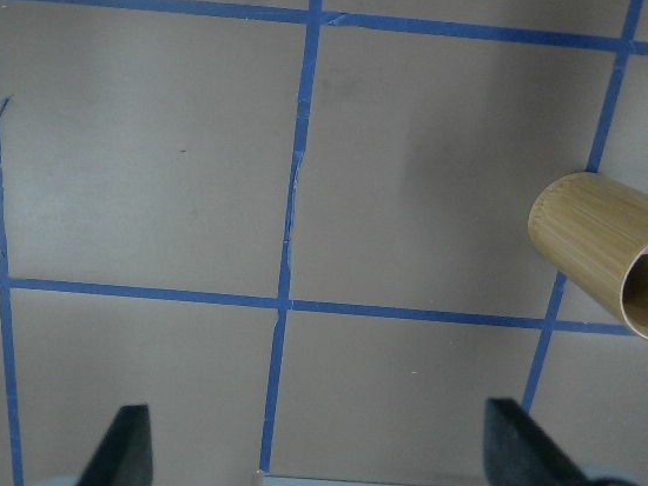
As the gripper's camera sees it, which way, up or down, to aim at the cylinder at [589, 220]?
Up
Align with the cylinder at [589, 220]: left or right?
Right
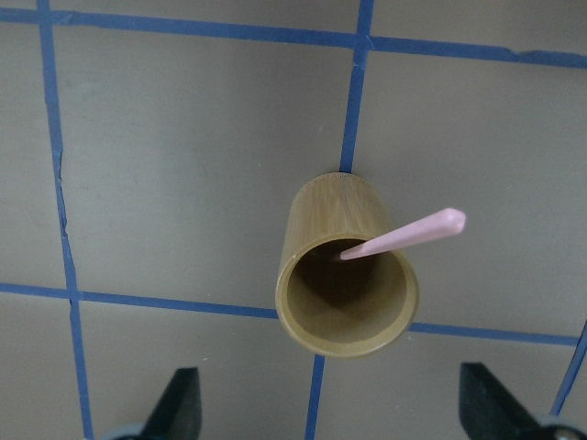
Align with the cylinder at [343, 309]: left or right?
Right
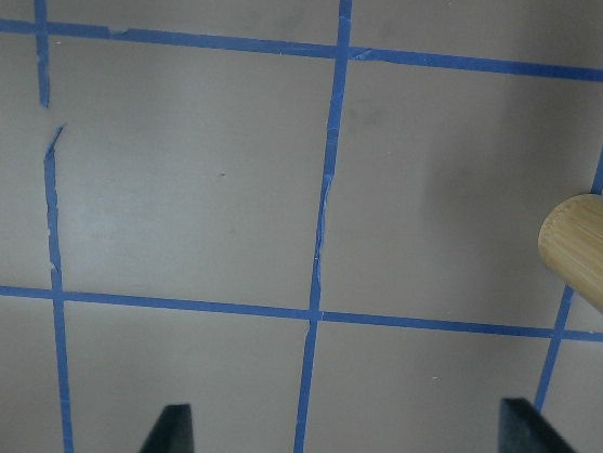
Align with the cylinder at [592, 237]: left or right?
Right
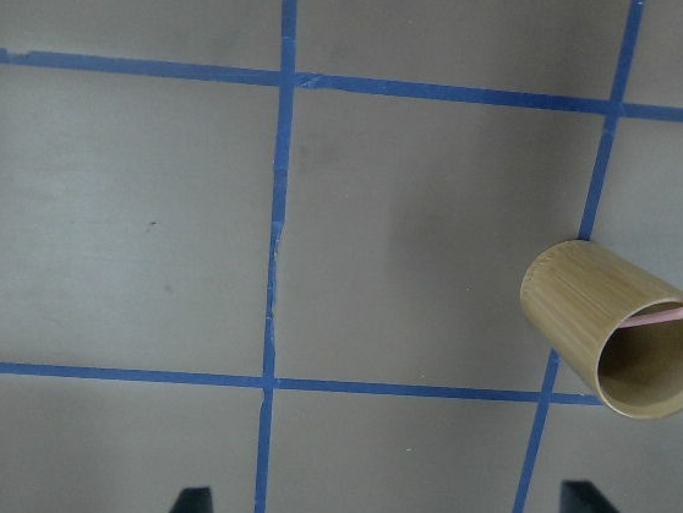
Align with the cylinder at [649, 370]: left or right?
Right
